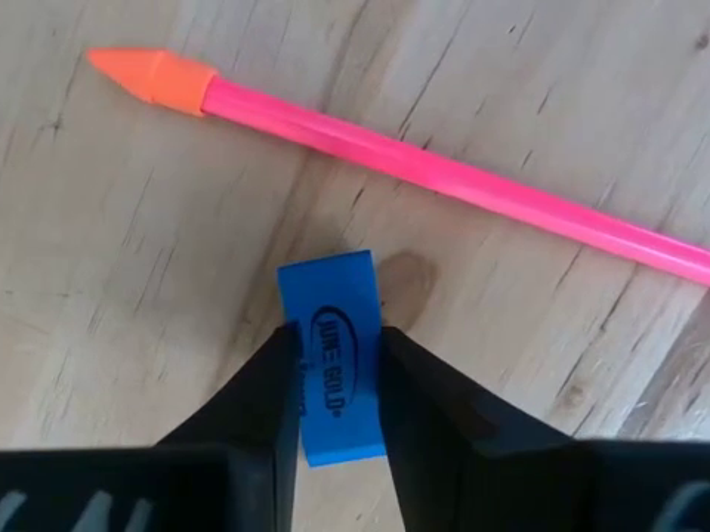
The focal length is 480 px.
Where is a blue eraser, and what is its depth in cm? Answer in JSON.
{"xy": [330, 348], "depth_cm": 9.2}
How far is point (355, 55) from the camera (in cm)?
8.6
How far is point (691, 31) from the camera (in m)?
0.08
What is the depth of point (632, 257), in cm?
9.2
